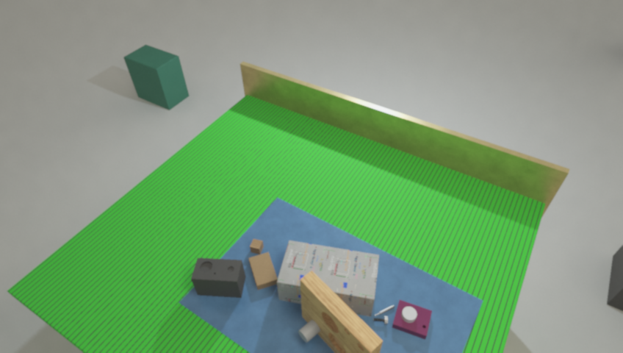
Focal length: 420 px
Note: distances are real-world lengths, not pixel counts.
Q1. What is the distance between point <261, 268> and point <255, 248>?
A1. 64 millimetres

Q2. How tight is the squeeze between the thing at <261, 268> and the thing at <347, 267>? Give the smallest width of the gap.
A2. 13 millimetres

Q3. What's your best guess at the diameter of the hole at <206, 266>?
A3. 29 millimetres

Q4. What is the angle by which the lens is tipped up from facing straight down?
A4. 44°

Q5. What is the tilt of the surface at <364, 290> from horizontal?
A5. 0°

